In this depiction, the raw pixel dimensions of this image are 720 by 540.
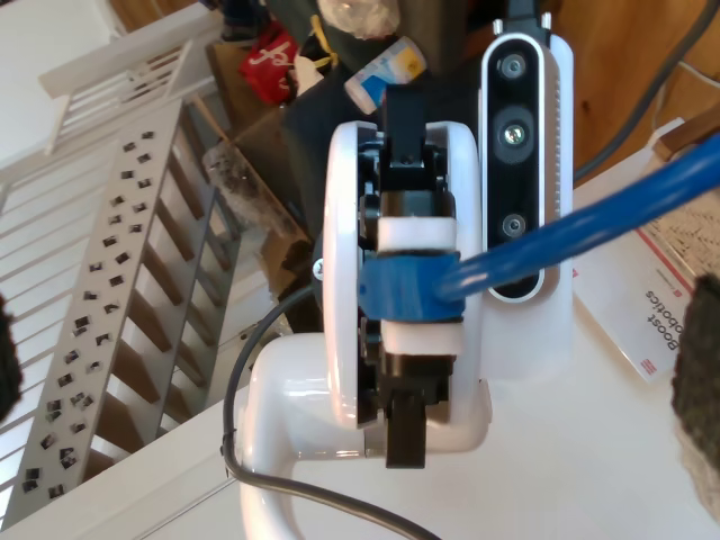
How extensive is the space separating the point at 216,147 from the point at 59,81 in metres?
0.81

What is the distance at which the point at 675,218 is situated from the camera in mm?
1503

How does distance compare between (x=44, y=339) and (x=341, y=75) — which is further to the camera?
(x=44, y=339)

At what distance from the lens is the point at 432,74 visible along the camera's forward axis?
2141 millimetres

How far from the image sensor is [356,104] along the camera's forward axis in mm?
2061

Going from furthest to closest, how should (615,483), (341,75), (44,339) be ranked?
(44,339)
(341,75)
(615,483)

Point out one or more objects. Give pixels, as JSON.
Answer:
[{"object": "cable", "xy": [585, 231]}]

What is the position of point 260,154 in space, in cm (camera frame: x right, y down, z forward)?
(-56.6, -59.3, 360.1)

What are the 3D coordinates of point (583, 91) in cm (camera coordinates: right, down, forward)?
(72.5, -59.4, 232.5)

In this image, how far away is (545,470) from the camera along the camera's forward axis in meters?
1.50

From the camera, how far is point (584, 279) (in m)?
1.61

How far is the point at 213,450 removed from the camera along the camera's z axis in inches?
62.82

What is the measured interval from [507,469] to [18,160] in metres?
3.15

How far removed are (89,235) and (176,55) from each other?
1109 mm

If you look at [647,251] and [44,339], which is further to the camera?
[44,339]

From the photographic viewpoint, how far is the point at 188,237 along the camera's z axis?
14.633 ft

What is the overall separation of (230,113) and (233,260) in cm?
158.9

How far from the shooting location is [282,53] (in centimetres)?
326.0
